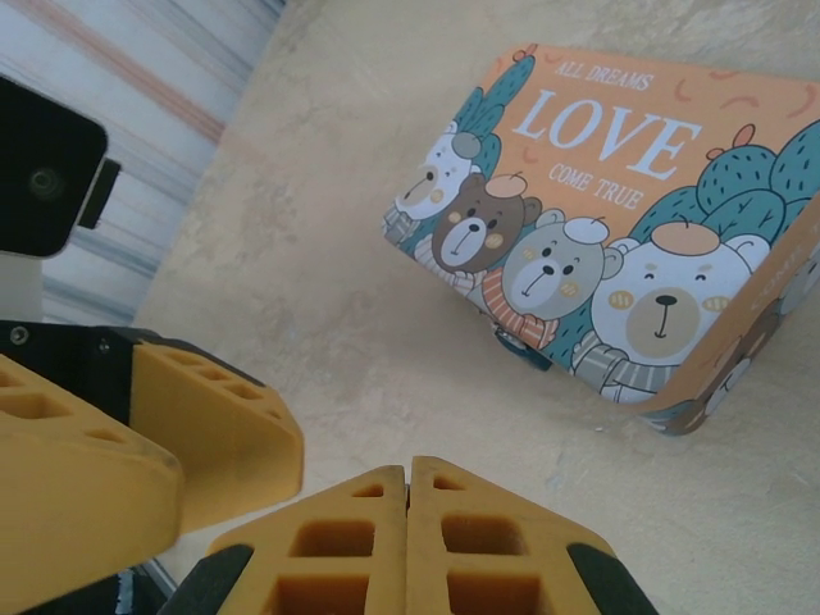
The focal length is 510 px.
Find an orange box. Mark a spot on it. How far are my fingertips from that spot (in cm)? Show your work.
Where the fingertips would meet: at (410, 486), depth ~ 9.4 cm
Orange box: at (619, 205), depth ~ 19.7 cm
Forward = object depth - fingertip depth = 19.7 - 9.4 = 10.3 cm
Right of the fingertips ~ 8.3 cm
Down from the fingertips ~ -7.3 cm
Distance = sqrt(forward**2 + right**2 + down**2) = sqrt(10.3**2 + 8.3**2 + (-7.3)**2) = 15.1 cm
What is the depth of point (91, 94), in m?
0.63
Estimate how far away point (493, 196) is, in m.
0.24
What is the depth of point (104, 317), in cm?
67.5
